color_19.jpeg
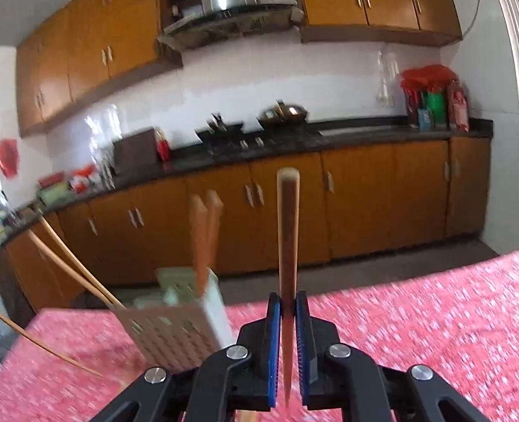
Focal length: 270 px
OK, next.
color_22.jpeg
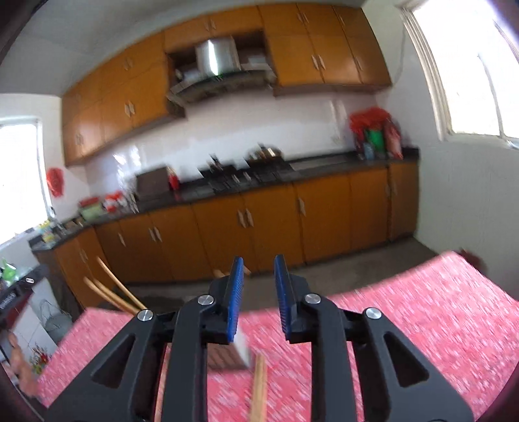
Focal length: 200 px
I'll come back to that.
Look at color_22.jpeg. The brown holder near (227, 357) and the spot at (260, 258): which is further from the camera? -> the spot at (260, 258)
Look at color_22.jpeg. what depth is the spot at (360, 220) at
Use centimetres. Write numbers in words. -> one hundred forty-three centimetres
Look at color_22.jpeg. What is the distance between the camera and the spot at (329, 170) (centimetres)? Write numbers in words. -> one hundred thirty-six centimetres
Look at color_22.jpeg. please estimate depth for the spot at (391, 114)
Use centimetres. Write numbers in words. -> one hundred forty-nine centimetres
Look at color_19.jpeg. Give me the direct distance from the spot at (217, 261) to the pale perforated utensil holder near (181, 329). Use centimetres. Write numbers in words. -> one hundred thirty-four centimetres
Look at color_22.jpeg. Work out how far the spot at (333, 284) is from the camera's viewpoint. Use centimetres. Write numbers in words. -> one hundred twenty-nine centimetres
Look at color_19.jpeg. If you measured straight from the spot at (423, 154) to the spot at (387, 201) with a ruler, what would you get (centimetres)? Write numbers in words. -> thirty-five centimetres
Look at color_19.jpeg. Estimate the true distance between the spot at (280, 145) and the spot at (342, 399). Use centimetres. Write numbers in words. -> one hundred forty-two centimetres
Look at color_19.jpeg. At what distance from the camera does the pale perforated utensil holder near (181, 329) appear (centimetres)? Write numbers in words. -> twenty-seven centimetres
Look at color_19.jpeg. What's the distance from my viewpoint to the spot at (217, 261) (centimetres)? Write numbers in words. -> one hundred fifty-nine centimetres
